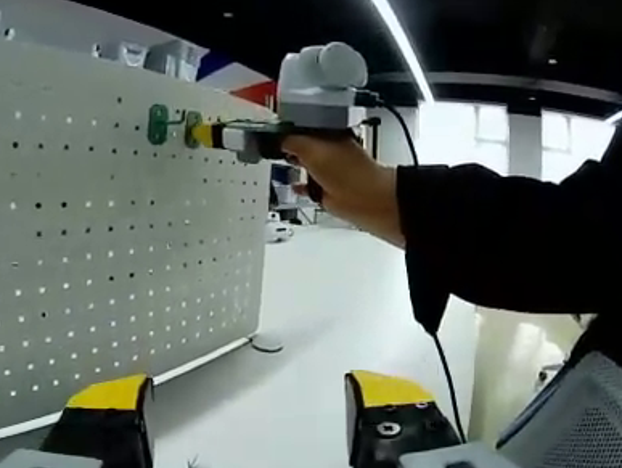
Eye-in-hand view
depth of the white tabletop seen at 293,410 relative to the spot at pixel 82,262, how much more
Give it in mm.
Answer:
100
